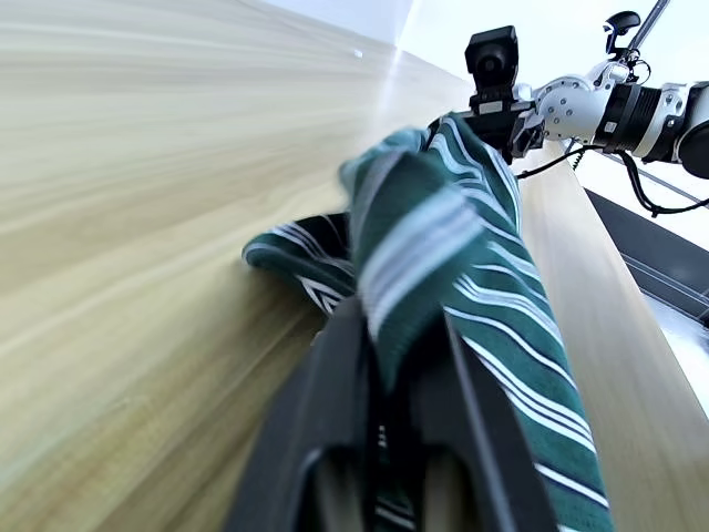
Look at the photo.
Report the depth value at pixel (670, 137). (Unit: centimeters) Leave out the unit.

31.9

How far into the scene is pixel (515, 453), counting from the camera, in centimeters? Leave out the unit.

5.3

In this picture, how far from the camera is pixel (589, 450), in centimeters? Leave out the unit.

12.9

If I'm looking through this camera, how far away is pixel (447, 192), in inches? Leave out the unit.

2.8

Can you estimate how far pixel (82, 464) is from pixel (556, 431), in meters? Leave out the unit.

0.163

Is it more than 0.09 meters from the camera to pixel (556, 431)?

yes

